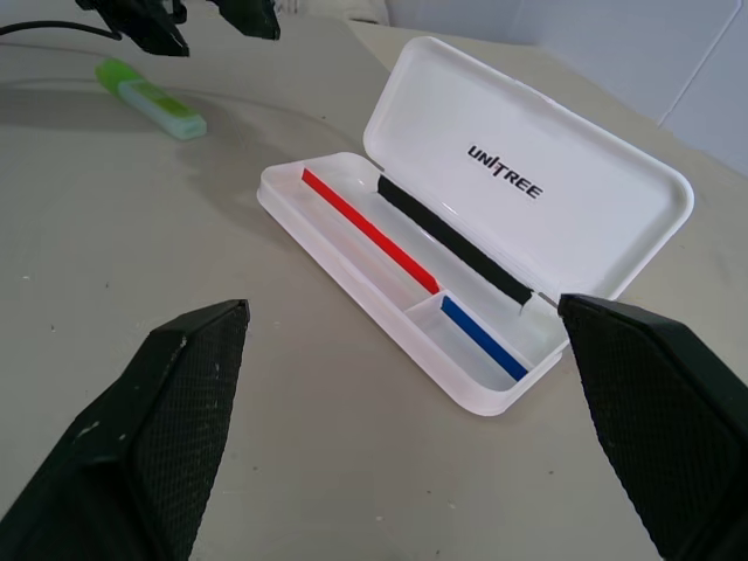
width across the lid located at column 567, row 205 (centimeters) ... 9
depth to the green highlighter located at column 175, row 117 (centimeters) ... 34
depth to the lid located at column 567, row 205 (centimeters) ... 27
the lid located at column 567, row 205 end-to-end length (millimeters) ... 204
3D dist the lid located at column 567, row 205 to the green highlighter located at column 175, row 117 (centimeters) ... 28
